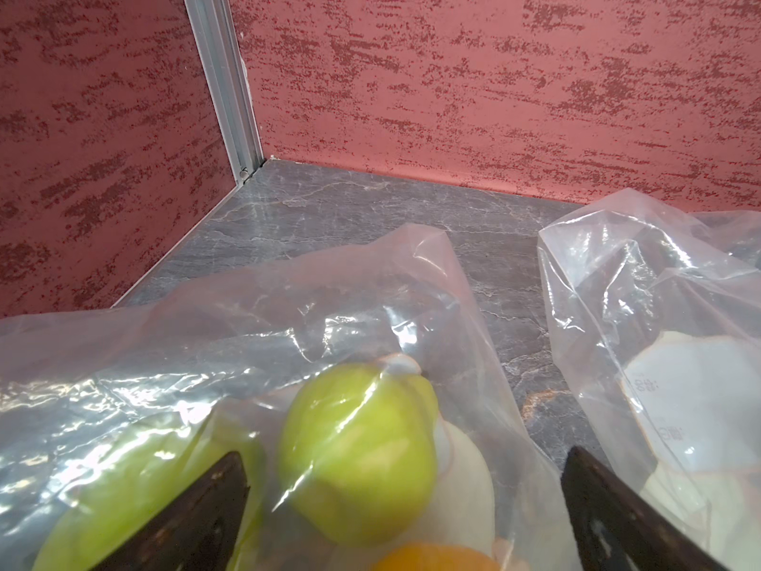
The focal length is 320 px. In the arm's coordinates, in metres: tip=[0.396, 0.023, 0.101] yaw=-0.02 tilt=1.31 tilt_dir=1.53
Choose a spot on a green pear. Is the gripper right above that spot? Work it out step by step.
Green pear: at (356, 456)
Going straight down, the gripper lands at: (395, 516)
Offset right in the picture: about -0.016 m
Offset up in the picture: about 0.015 m
Picture right, in the arm's axes = (cos(yaw), sin(yaw)) = (cos(-0.02), sin(-0.02)) = (1.000, -0.020)
Picture up, in the arm's axes = (-sin(yaw), cos(yaw)) = (0.020, 1.000)
Move = offset right * picture right + offset up * picture up = -0.016 * (1.000, -0.020) + 0.015 * (0.020, 1.000) = (-0.016, 0.015) m
New position = tip + move = (0.396, 0.023) + (-0.016, 0.015) = (0.380, 0.038) m
Distance to move = sqrt((-0.016)^2 + 0.015^2) = 0.022 m
Lined up (within 0.02 m)? 0.022 >= 0.02, so no
